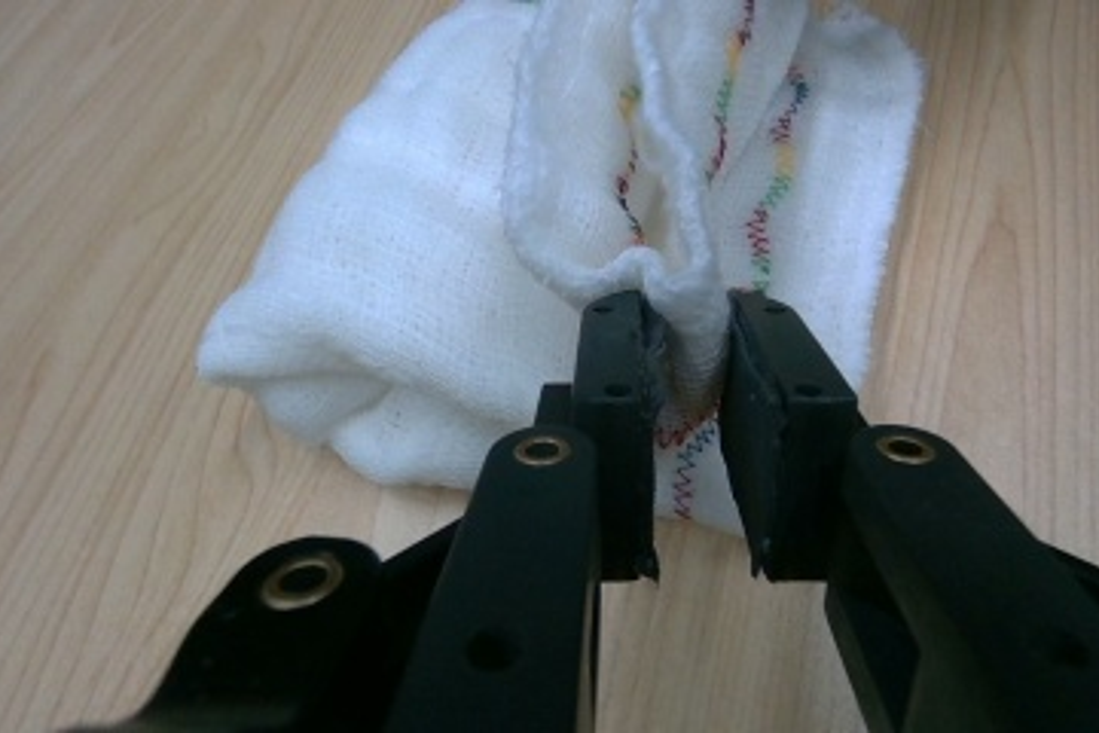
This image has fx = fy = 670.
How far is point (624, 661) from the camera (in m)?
0.124
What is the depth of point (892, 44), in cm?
17.8
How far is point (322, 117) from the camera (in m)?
0.204
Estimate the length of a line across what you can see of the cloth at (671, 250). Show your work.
Actual size ~ 12.4 cm
Edges: (292, 198), (878, 279)
Size in pixels = sqrt((878 - 292)**2 + (279 - 198)**2) = 592 px
